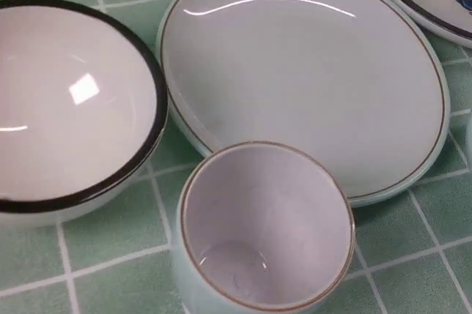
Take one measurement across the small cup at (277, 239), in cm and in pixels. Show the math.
Actual size ~ 7.3 cm
Edge pixels: (173, 239), (352, 239)
Size in the image = 352 - 173 = 179 px
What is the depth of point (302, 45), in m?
0.421
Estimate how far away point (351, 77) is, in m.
0.416
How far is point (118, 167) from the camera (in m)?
0.290
